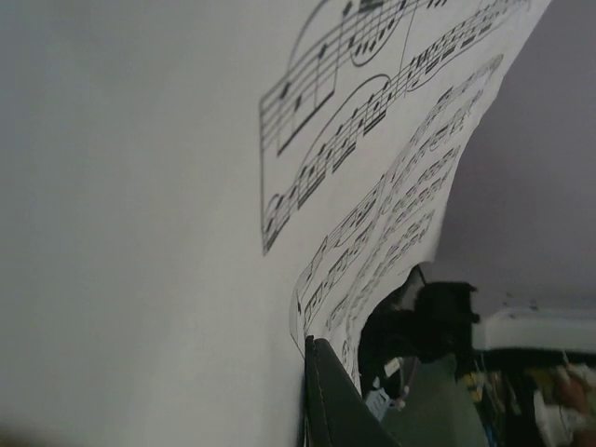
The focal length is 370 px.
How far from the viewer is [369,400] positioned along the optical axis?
47.7cm

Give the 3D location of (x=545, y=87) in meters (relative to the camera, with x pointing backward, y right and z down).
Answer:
(-0.590, 0.399, -0.229)

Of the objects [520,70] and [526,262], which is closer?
[520,70]

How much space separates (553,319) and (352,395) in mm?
435

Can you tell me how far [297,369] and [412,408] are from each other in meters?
0.594

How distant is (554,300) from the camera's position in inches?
16.56

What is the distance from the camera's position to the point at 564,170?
60.7 centimetres

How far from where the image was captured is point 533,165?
24.84 inches

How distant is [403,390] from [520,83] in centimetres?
53.7

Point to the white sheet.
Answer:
(168, 233)

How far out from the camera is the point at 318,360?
3.02 inches

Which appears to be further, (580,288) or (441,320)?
(580,288)

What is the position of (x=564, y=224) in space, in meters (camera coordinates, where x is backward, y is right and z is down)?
(-0.625, 0.456, -0.003)

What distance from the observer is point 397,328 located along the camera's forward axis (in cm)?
48.7

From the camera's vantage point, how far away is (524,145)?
0.631m

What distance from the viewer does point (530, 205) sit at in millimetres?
649

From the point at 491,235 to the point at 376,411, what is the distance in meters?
0.411

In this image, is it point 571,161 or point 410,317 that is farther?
point 571,161
